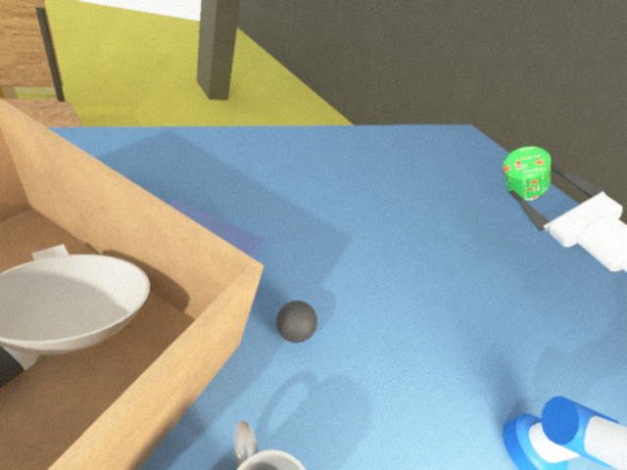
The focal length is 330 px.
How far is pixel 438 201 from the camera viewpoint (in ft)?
2.83

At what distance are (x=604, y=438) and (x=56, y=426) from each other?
56.0 centimetres

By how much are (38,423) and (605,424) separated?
0.59 m

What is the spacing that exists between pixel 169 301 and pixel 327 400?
0.804 feet

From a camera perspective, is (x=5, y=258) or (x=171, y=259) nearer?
(x=171, y=259)

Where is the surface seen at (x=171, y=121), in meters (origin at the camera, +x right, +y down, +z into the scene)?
(-1.036, -0.828, 2.413)

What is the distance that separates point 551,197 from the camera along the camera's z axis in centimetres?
110.5

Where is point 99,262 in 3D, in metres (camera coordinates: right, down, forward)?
(-0.258, 0.034, 0.398)

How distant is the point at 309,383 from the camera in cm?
43.2

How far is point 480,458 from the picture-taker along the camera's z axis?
430 mm

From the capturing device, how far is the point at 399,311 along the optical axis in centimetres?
56.2

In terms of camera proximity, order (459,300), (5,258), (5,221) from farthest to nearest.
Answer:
(459,300) → (5,221) → (5,258)

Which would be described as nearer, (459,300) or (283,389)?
(283,389)

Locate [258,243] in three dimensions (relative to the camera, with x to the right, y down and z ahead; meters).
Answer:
(-0.084, 0.013, 0.501)

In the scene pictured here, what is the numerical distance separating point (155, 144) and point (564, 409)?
0.79 m

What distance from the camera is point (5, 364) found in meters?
0.32

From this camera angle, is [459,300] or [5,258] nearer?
[5,258]

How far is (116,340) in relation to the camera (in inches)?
15.58

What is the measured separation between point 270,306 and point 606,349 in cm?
67.6

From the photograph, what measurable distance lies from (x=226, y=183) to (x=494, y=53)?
93.83 inches

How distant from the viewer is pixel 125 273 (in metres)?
0.40

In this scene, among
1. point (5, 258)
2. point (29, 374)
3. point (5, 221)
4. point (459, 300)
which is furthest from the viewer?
point (459, 300)

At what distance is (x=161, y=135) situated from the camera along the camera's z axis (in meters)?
0.70
